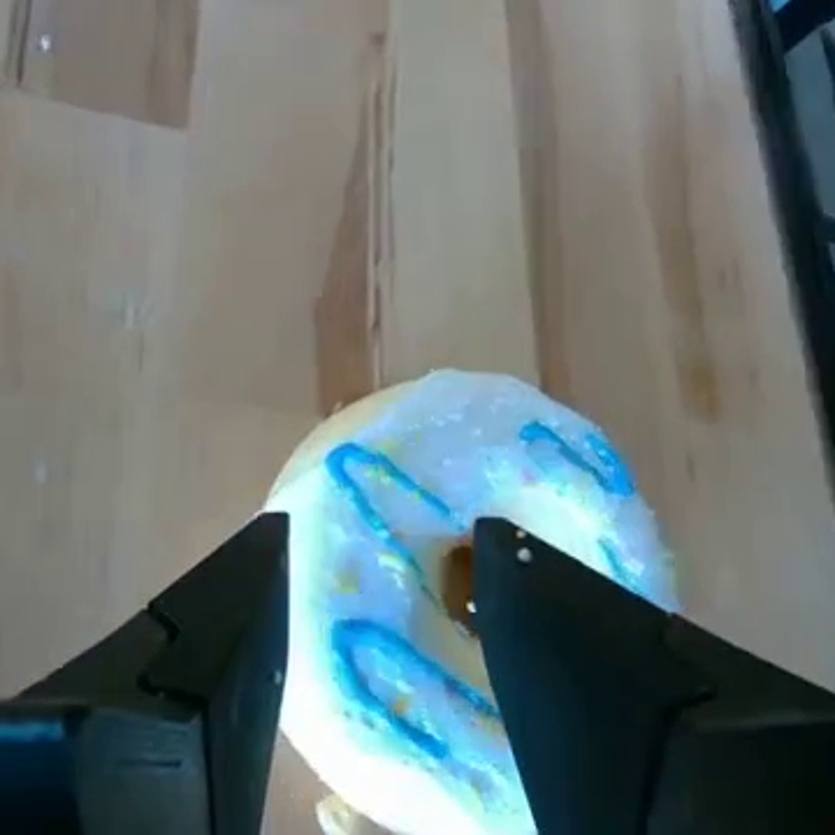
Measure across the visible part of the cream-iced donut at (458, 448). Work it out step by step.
Real size ≈ 7.9 cm
Edges: (325, 781), (560, 406)
Size in the image = √((560 - 325)² + (781 - 406)²) = 443 px
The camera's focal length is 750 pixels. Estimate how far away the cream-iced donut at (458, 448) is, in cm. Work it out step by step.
Distance from the camera = focal length · real size / size in the image = 750 · 7.9 / 443 = 13.4 cm
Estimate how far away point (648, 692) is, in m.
0.062
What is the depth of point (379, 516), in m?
0.125
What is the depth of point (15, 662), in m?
0.125
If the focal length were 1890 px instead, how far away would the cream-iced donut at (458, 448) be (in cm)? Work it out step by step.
Distance from the camera = focal length · real size / size in the image = 1890 · 7.9 / 443 = 33.7 cm
